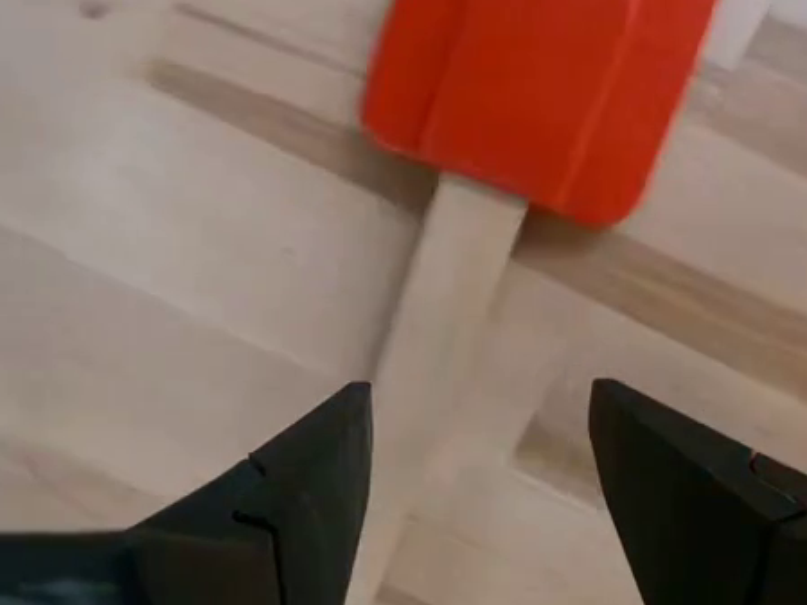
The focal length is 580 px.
(1) Report fingertip-to-red spatula at column 505, row 78 range.
Solution: approx 64 millimeters
